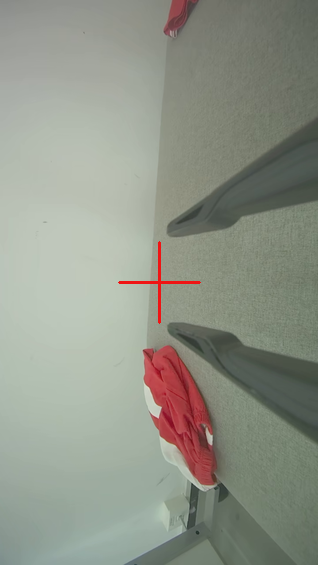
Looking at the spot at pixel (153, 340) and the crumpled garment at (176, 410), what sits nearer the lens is the crumpled garment at (176, 410).
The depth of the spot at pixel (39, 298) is 55.8 cm.
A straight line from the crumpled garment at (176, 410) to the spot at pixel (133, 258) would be 44.9 cm long.
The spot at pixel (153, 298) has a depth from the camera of 48.5 cm.
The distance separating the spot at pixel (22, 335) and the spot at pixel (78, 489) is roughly 51.4 cm.
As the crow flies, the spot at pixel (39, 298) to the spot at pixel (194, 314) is 44.0 cm.
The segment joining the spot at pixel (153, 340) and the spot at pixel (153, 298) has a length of 9.6 cm.
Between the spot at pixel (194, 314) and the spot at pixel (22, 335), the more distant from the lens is the spot at pixel (22, 335).
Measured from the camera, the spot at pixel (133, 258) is 65.7 cm away.
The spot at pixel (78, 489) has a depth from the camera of 62.5 cm.
